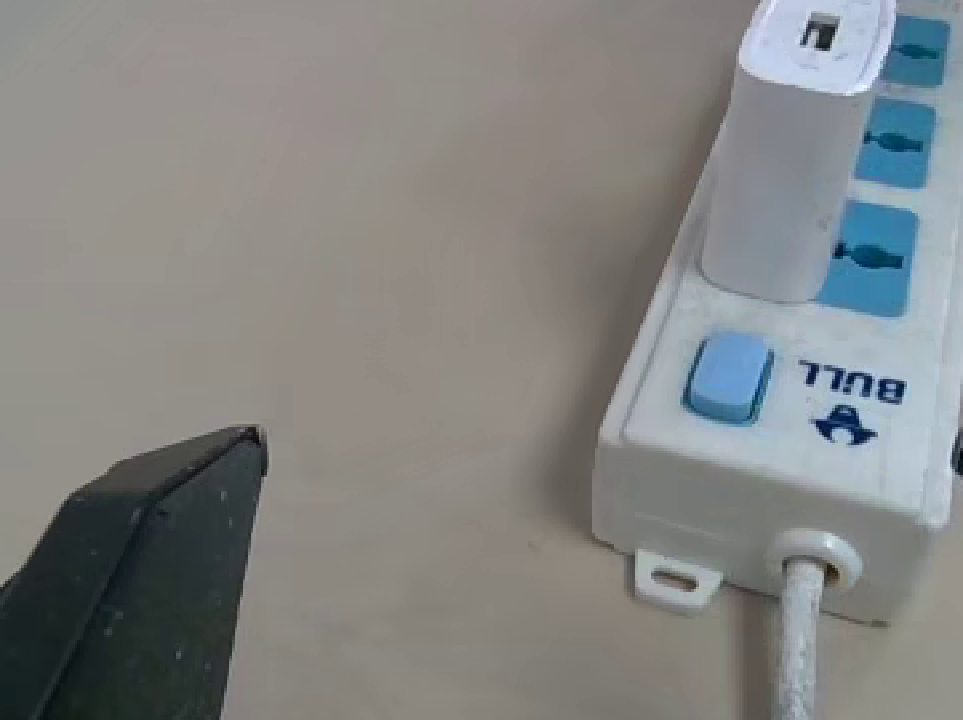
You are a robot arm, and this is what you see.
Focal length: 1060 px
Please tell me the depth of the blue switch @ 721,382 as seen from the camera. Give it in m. roughly 0.173 m
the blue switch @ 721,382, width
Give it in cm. roughly 1.2 cm
